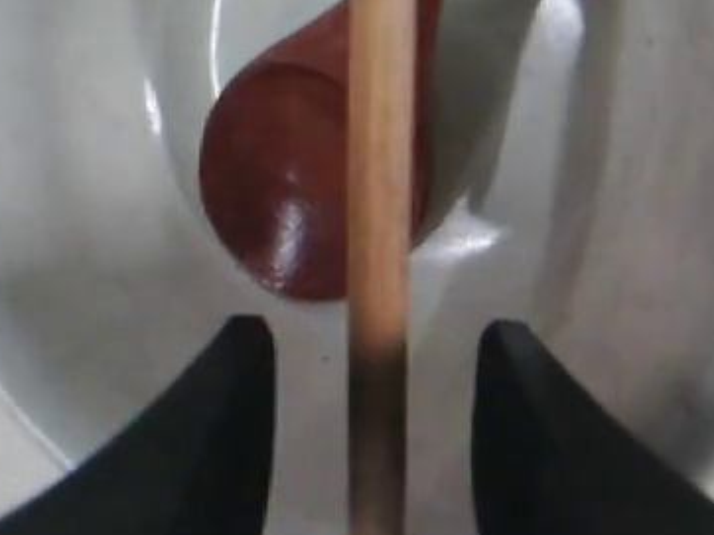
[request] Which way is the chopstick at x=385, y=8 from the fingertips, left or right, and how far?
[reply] 0.2 cm right
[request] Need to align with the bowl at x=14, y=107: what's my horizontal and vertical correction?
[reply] 5.4 cm left, 2.5 cm up
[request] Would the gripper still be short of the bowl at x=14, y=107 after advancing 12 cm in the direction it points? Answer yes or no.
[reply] no
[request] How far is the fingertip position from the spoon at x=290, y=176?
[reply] 4.4 cm
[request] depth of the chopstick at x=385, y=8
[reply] 9.5 cm
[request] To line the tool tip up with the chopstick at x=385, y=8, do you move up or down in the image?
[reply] up
